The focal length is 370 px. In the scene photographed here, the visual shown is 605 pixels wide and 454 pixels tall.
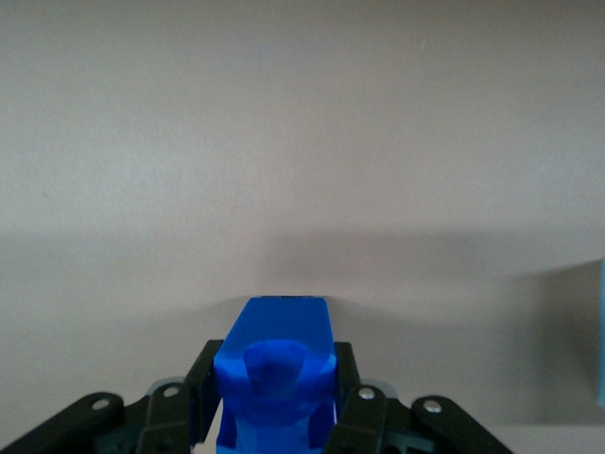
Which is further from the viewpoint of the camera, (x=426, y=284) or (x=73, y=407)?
(x=426, y=284)

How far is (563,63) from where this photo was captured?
0.700 feet

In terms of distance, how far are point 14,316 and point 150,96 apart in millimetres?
156

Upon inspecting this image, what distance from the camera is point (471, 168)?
216 mm

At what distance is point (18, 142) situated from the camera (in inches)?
8.40

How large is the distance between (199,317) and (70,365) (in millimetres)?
85

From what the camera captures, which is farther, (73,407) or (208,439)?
(208,439)

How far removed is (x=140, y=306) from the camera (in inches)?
8.61

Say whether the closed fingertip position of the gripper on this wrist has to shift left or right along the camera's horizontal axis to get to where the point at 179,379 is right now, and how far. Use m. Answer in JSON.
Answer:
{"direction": "left", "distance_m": 0.031}

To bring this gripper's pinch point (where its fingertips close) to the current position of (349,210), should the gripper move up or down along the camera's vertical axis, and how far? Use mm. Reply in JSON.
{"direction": "up", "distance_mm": 63}

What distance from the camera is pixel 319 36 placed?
8.34 inches

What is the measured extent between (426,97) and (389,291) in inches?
4.61

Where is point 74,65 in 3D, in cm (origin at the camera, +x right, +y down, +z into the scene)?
(-13.6, -9.5, 21.1)

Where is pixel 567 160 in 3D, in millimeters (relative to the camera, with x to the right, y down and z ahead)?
(156, -40, 216)

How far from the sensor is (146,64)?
0.212 metres

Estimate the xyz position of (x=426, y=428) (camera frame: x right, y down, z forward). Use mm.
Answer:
(31, 52, 93)

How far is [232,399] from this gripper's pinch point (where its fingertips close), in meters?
0.031

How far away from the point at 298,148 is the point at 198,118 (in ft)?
0.200

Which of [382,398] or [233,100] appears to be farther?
[233,100]

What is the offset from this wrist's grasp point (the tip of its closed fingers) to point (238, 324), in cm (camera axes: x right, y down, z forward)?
(-2.1, -0.9, 1.2)

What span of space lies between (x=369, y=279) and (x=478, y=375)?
91 mm

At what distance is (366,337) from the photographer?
221 mm

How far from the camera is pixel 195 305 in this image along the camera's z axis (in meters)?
0.219

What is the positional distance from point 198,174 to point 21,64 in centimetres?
12.1

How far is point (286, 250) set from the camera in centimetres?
21.8
